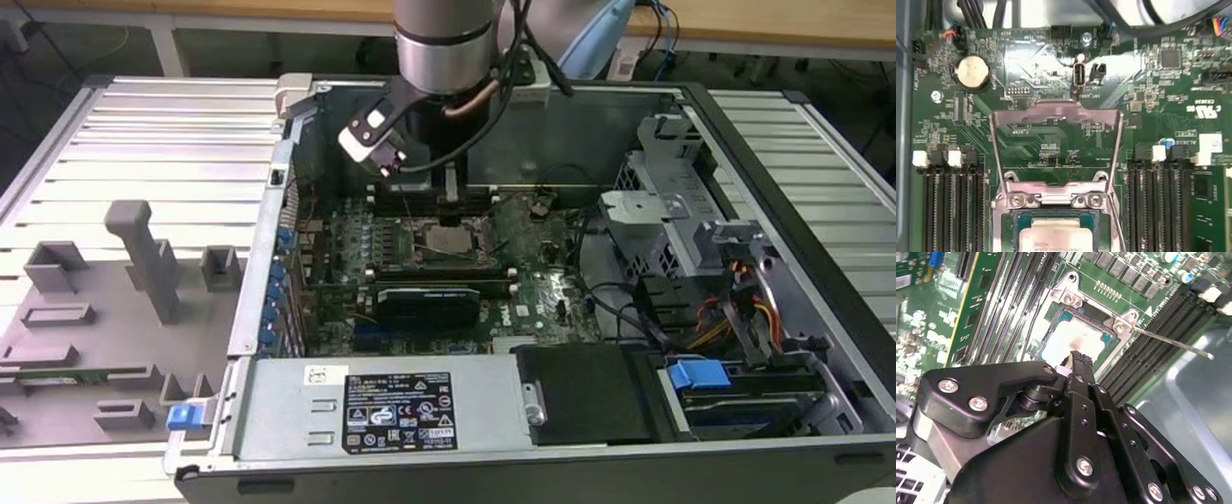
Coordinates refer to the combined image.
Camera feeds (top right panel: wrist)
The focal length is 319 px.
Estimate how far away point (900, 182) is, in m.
0.190
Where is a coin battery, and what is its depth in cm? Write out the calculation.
Position in the image: (973, 72)
Edges: (959, 60), (986, 86)
Apparent span = sqrt((986 - 959)**2 + (86 - 60)**2) = 37 px
Real span ~ 2.3 cm
Distance from the camera = focal length * real span / apparent span = 319 * 2.3 / 37 = 19.8 cm
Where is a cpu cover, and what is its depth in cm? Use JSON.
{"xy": [1057, 113], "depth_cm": 19.6}
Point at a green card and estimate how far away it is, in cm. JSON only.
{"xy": [1205, 248], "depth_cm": 16.8}
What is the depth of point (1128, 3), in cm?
21.4
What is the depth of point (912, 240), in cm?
19.3
